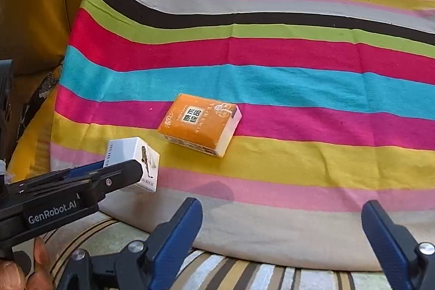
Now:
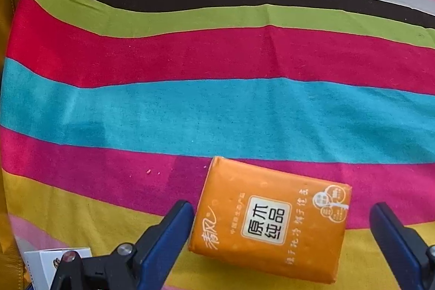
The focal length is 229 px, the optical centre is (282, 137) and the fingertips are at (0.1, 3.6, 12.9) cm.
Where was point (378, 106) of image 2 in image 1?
[279, 76]
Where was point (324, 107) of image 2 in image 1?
[245, 77]
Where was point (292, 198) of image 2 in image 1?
[205, 106]
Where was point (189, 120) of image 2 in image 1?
[176, 85]
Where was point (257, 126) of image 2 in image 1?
[207, 87]
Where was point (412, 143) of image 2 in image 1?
[296, 95]
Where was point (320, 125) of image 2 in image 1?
[240, 86]
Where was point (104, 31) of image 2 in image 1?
[133, 38]
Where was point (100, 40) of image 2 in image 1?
[130, 43]
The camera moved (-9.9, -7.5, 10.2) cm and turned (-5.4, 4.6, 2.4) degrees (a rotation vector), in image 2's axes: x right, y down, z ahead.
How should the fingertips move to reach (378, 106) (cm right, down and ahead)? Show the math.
Match in image 1: (279, 76)
Lens distortion: small
With the camera's turn undone = (279, 76) rotated by (5.4, -4.6, -2.4) degrees = (257, 52)
Disparity in x = 257 − 378 = -121 px
Pixels from centre = 257 − 282 = -25 px
Depth = (focal length × move right − pixels from centre × move ahead) / disparity = (229 × (-9.9) − (-25) × 10.2) / (-121) = (-2267.1 − (-255)) / (-121) = -2012.1 / (-121) = 16.6 cm
Right of the camera ≈ 7.5 cm
Down from the camera ≈ -2.5 cm
From the fingertips = (right, down, depth) − fingertips = (7.5, -2.5, 16.6) − (0.1, 3.6, 12.9) = (7.4, -6.1, 3.7) cm
Between the fingers? no
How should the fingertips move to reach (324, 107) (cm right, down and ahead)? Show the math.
Match in image 1: (245, 77)
Lens distortion: small
With the camera's turn undone = (245, 77) rotated by (5.4, -4.6, -2.4) degrees = (221, 54)
Disparity in x = 221 − 324 = -103 px
Pixels from centre = 221 − 282 = -61 px
Depth = (focal length × move right − pixels from centre × move ahead) / disparity = (229 × (-9.9) − (-61) × 10.2) / (-103) = (-2267.1 − (-622.2)) / (-103) = -1644.9 / (-103) = 16.0 cm
Right of the camera = (x − centre x) × depth / focal length = (324 − 282) × 16.0 / 229 = 2.9 cm
Down from the camera = (y − centre y) × depth / focal length = (107 − 137) × 16.0 / 229 = -2.1 cm
From the fingertips = (right, down, depth) − fingertips = (2.9, -2.1, 16.0) − (0.1, 3.6, 12.9) = (2.8, -5.7, 3.1) cm
Between the fingers? no
